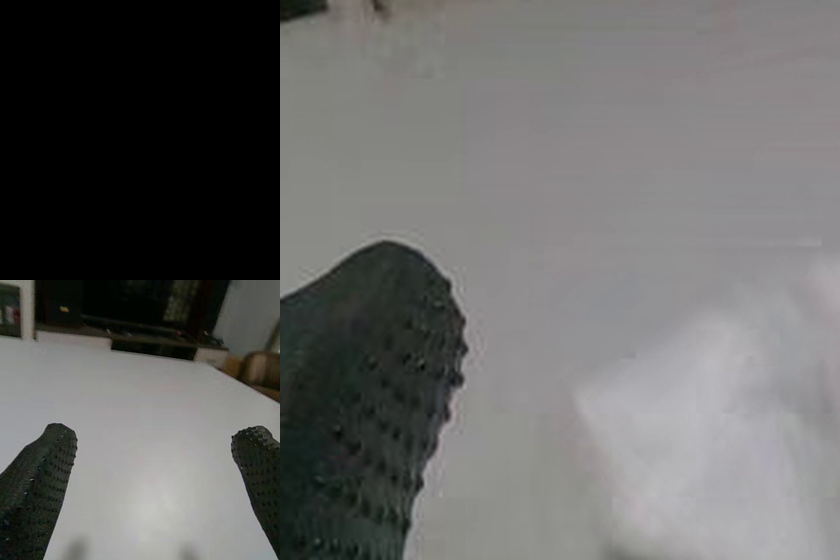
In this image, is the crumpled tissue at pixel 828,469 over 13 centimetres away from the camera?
Yes.
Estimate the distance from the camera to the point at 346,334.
Approx. 8.2 centimetres.
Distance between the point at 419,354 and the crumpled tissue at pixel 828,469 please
Approx. 16.4 centimetres.
